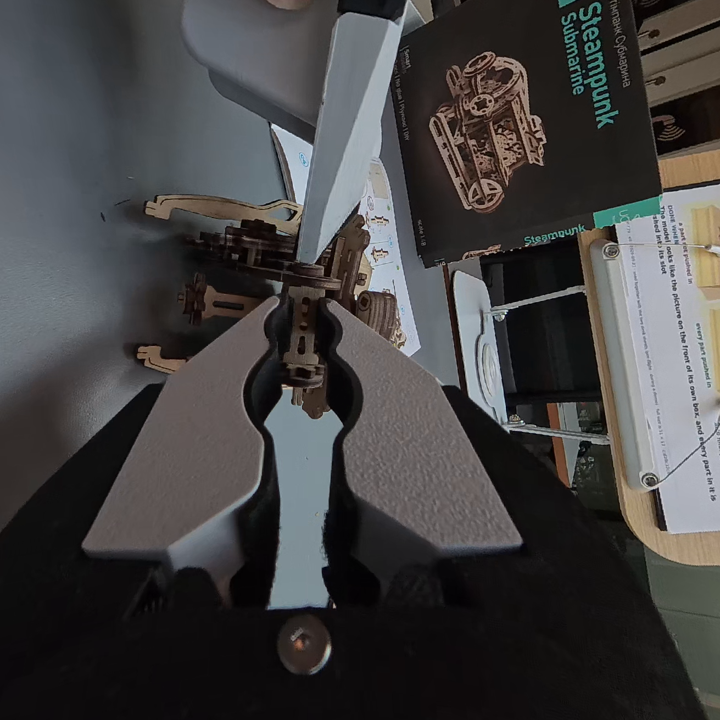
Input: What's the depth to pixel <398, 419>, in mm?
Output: About 88 millimeters from the camera.
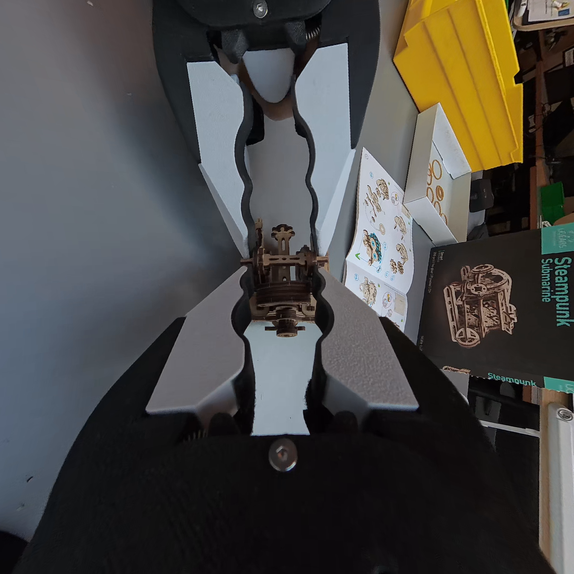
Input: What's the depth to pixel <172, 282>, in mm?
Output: About 156 millimeters from the camera.
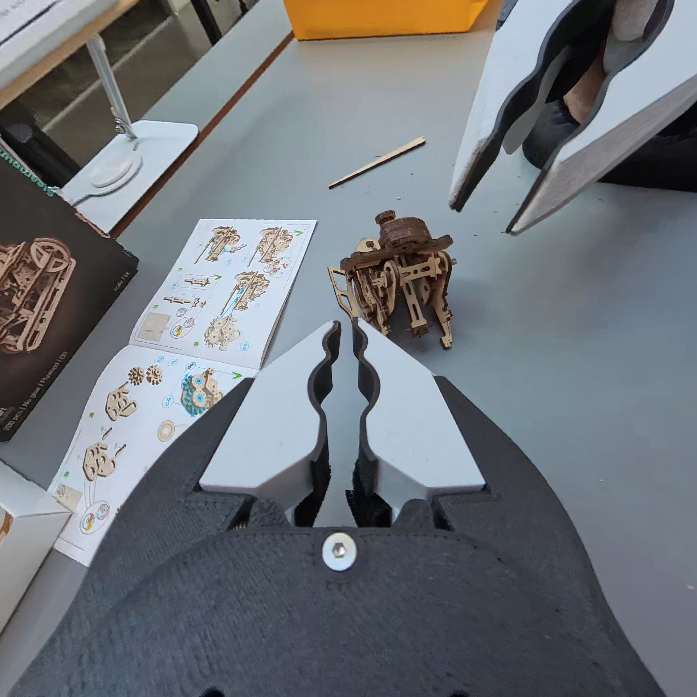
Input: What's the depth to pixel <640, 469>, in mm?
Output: About 149 millimeters from the camera.
